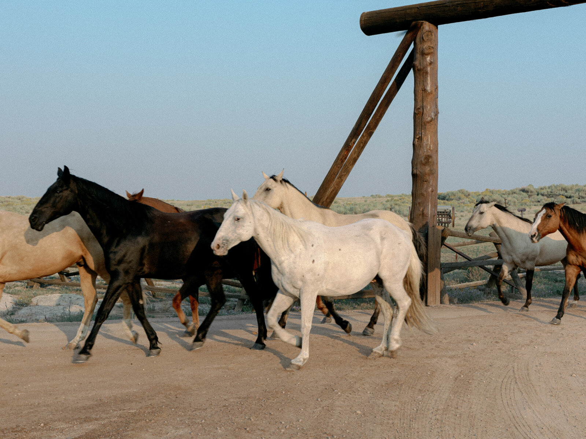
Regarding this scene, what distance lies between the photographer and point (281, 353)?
5.88 metres

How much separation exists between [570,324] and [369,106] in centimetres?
478

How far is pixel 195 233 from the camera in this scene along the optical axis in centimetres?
604

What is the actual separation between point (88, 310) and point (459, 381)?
446cm

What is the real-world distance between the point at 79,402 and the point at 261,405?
1.54m

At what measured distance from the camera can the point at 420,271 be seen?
245 inches

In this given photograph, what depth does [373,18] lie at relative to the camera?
9.07 metres

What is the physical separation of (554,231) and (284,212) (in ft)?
14.7

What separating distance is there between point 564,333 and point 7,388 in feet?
21.9

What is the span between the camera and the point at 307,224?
551 centimetres

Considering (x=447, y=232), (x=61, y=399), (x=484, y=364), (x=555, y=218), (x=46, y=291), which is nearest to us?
(x=61, y=399)

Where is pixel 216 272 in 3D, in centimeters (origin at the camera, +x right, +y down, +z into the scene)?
(-94, 65, 621)

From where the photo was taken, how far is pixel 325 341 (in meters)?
6.48

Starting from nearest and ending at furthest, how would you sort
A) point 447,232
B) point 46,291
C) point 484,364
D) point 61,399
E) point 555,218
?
point 61,399, point 484,364, point 555,218, point 447,232, point 46,291

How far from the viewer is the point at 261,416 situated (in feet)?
12.8

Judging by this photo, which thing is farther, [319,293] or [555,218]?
[555,218]

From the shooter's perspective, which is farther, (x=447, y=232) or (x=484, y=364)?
(x=447, y=232)

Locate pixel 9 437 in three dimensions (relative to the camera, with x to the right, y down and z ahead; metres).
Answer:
(-1.98, 1.52, 3.54)

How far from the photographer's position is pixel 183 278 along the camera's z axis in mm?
6211

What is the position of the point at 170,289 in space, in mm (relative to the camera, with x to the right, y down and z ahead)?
(-2438, 1400, 10094)

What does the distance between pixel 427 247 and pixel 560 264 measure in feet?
28.1

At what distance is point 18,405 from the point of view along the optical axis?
4.19 metres

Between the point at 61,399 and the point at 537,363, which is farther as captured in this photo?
the point at 537,363
